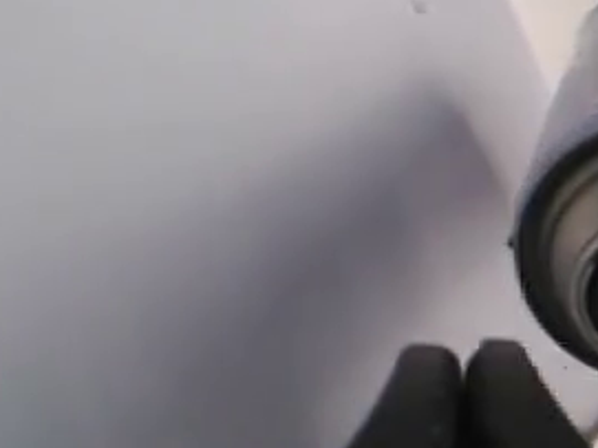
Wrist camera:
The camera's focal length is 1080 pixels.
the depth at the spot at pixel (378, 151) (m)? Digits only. 0.333
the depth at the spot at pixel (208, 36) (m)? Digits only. 0.309
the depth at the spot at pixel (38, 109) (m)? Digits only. 0.284
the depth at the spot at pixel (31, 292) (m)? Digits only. 0.279
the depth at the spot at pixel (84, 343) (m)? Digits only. 0.284
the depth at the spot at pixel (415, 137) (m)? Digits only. 0.340
